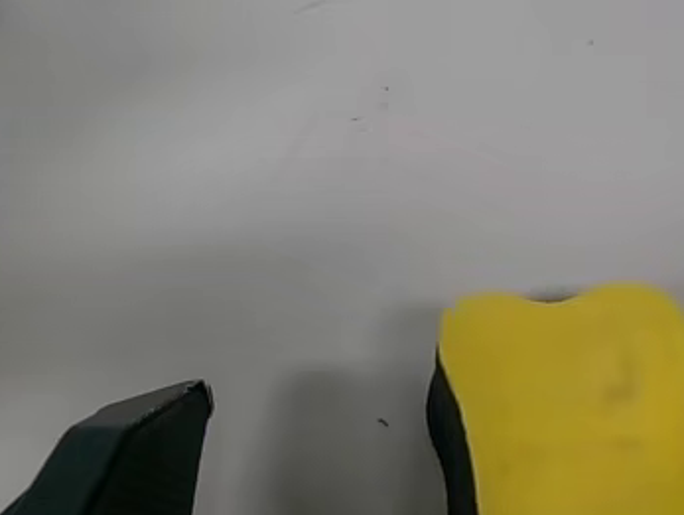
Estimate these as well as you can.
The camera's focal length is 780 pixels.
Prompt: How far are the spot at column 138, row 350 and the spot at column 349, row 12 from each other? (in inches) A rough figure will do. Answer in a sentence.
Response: As the crow flies, the spot at column 138, row 350 to the spot at column 349, row 12 is 3 in.

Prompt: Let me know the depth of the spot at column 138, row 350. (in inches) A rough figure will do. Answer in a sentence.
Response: Judging by eye, the spot at column 138, row 350 is 5 in from the camera.

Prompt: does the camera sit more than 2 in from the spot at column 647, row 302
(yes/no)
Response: Yes.

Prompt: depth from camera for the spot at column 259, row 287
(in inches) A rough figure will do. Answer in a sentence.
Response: Relative to the camera, the spot at column 259, row 287 sits at a depth of 5 in.

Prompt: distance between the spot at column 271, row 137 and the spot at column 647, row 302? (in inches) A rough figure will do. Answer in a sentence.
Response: The Euclidean distance from the spot at column 271, row 137 to the spot at column 647, row 302 measures 3 in.

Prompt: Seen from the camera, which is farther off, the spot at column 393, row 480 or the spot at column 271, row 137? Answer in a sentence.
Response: Of the spot at column 393, row 480 and the spot at column 271, row 137, the more distant from the viewpoint is the spot at column 271, row 137.

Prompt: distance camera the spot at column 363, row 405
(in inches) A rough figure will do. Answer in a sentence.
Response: The picture puts the spot at column 363, row 405 at a depth of 5 in.

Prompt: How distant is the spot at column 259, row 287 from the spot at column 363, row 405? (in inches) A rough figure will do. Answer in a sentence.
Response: The real-world distance between the spot at column 363, row 405 and the spot at column 259, row 287 is approximately 1 in.

